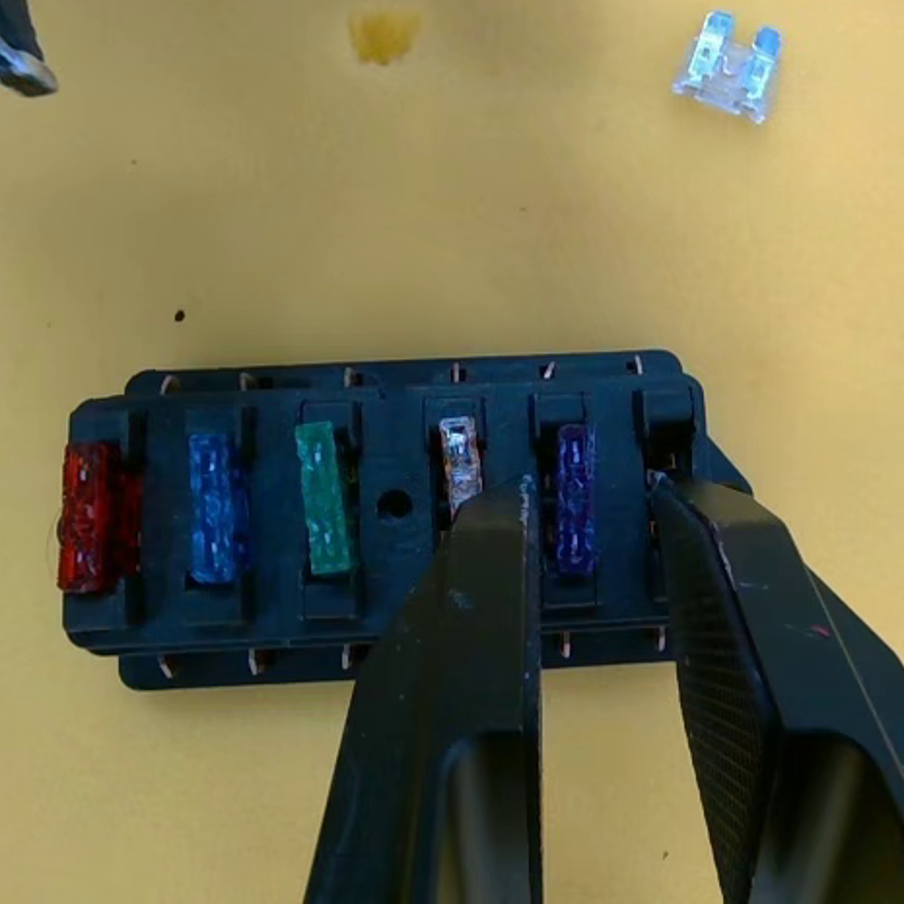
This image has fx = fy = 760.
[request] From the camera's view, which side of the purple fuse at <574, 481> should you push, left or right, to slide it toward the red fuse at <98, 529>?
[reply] right
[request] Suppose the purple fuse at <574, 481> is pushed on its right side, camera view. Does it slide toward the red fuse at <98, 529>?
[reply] yes
